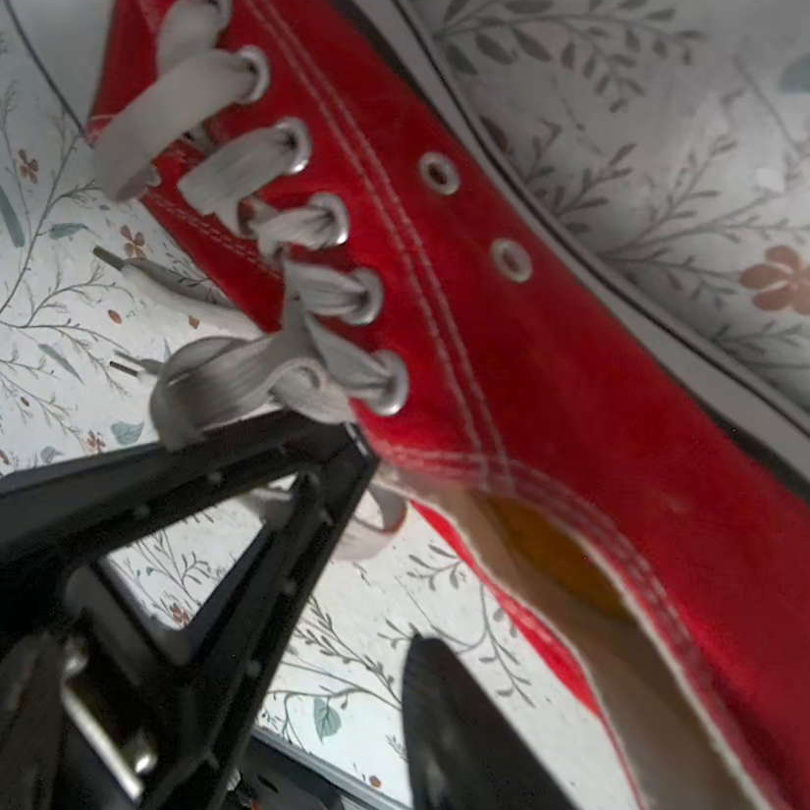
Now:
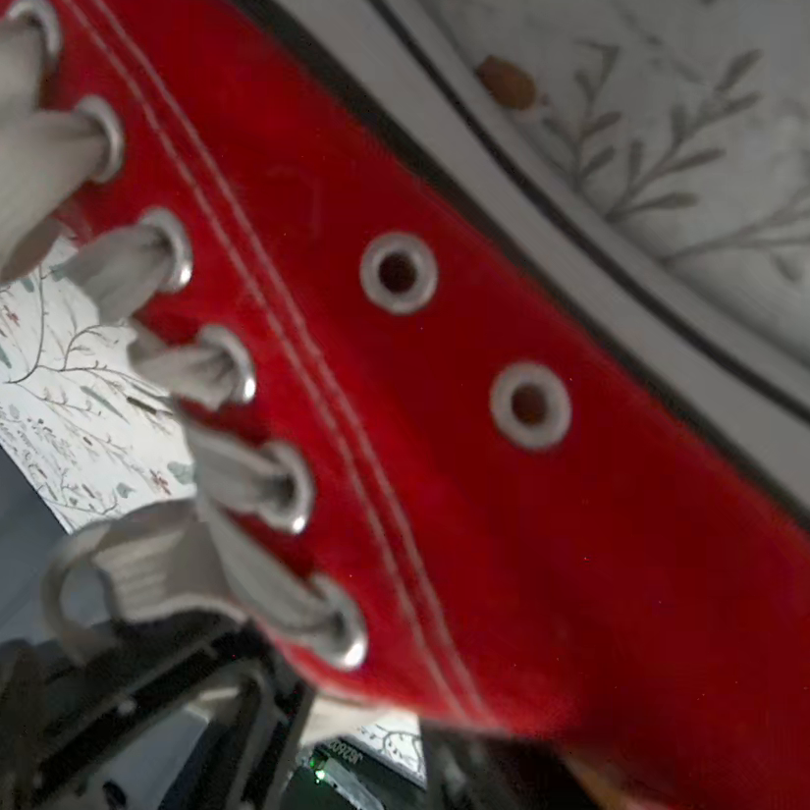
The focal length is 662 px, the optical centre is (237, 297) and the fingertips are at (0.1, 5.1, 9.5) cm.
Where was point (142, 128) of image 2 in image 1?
[285, 67]
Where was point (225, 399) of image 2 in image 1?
[323, 243]
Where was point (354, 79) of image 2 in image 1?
[416, 81]
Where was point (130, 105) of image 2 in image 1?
[277, 53]
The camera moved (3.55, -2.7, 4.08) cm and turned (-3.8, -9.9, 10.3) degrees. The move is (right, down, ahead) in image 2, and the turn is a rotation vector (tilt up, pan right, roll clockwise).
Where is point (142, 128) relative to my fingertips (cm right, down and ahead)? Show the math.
Match in image 1: (285, 67)
Lens distortion: small
With the camera's turn undone = (285, 67) rotated by (3.8, 9.9, -10.3) degrees = (356, -5)
Parallax in x = 356 − 142 = 214 px
Pixels from centre = 356 − 237 = 119 px
Depth = (focal length × move right − pixels from centre × move ahead) / parallax = (662 × 3.55 − 119 × 4.08) / 214 = (2350.1 − 485.52) / 214 = 1864.58 / 214 = 8.7 cm
Right of the camera = (x − centre x) × depth / focal length = (142 − 237) × 8.7 / 662 = -1.2 cm
Down from the camera = (y − centre y) × depth / focal length = (128 − 297) × 8.7 / 662 = -2.2 cm
From the fingertips = (right, down, depth) − fingertips = (-1.2, -2.2, 8.7) − (0.1, 5.1, 9.5) = (-1.3, -7.3, -0.8) cm
If I closed now, would that point be between the fingertips? no
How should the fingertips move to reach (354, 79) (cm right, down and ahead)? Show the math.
Match in image 1: (416, 81)
Lens distortion: small
With the camera's turn undone = (416, 81) rotated by (3.8, 9.9, -10.3) degrees = (502, -26)
Parallax in x = 502 − 354 = 148 px
Pixels from centre = 502 − 237 = 265 px
Depth = (focal length × move right − pixels from centre × move ahead) / parallax = (662 × 3.55 − 265 × 4.08) / 148 = (2350.1 − 1081.2) / 148 = 1268.9 / 148 = 8.6 cm
Right of the camera ≈ 1.5 cm
Down from the camera ≈ -2.6 cm
From the fingertips = (right, down, depth) − fingertips = (1.5, -2.6, 8.6) − (0.1, 5.1, 9.5) = (1.4, -7.7, -0.9) cm
If I closed now, would that point be between the fingertips? no
